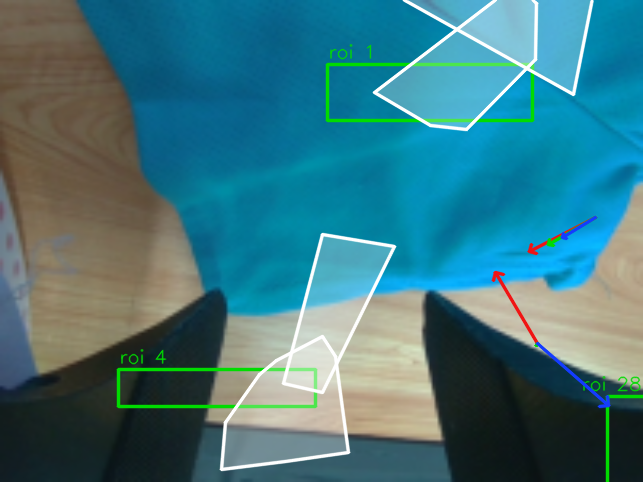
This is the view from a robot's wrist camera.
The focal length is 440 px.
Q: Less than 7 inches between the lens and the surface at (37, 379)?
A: yes
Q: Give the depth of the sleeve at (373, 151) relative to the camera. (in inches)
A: 5.4 inches
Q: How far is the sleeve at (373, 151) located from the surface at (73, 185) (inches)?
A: 3.8 inches
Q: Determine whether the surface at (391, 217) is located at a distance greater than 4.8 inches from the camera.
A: yes
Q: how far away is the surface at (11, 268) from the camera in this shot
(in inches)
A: 5.3 inches
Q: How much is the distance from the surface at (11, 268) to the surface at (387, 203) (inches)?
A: 4.8 inches
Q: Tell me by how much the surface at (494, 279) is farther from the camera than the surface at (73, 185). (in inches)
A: 1.4 inches
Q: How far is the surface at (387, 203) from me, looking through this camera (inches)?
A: 5.9 inches
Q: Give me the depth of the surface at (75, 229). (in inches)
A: 5.9 inches
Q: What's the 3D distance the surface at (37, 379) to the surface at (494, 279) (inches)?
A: 6.1 inches
